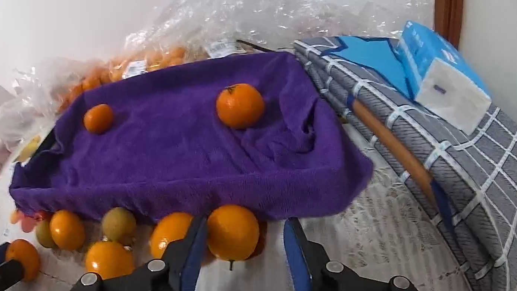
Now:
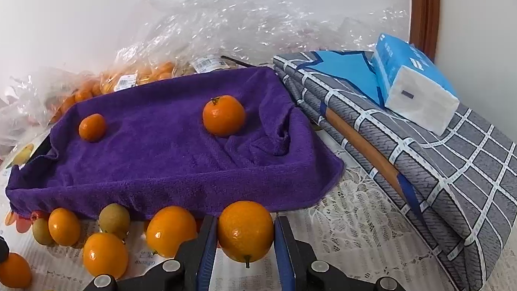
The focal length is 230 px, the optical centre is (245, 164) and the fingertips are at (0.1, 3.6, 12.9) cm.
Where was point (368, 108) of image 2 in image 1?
[401, 103]
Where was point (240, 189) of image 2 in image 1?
[258, 195]
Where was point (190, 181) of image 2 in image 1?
[201, 187]
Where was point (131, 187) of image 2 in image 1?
[137, 191]
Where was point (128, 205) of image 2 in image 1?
[133, 208]
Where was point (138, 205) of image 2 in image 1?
[145, 209]
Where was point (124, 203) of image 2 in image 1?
[129, 206]
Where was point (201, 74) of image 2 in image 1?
[215, 60]
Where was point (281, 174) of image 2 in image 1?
[306, 179]
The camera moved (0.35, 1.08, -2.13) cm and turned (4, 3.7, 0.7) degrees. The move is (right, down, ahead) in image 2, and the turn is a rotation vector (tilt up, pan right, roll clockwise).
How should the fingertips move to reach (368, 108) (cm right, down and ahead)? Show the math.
Match in image 1: (401, 103)
Lens distortion: too large to triangulate
Depth by eye ≈ 17.4 cm
Right of the camera ≈ 10.6 cm
Down from the camera ≈ -4.9 cm
Offset = (right, down, depth) - fingertips = (10.6, -4.9, 17.4) - (0.1, 3.6, 12.9) = (10.5, -8.5, 4.5) cm
Between the fingers? no
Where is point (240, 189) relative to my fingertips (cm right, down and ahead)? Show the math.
Match in image 1: (258, 195)
Lens distortion: small
Corrected for the turn = (258, 195) rotated by (-4, -3.7, -0.7) degrees = (244, 211)
Parallax in y = 211 - 189 = 22 px
Pixels from centre = 211 - 164 = 47 px
Depth = (focal length * move down - pixels from centre * move ahead) / parallax = (230 * 1.08 - 47 * (-2.13)) / 22 = (248.4 - (-100.11)) / 22 = 348.51 / 22 = 15.8 cm
Right of the camera = (x - centre x) * depth / focal length = (240 - 245) * 15.8 / 230 = -0.3 cm
Down from the camera = (y - centre y) * depth / focal length = (189 - 164) * 15.8 / 230 = 1.7 cm
Offset = (right, down, depth) - fingertips = (-0.3, 1.7, 15.8) - (0.1, 3.6, 12.9) = (-0.4, -1.9, 2.9) cm
Between the fingers? no
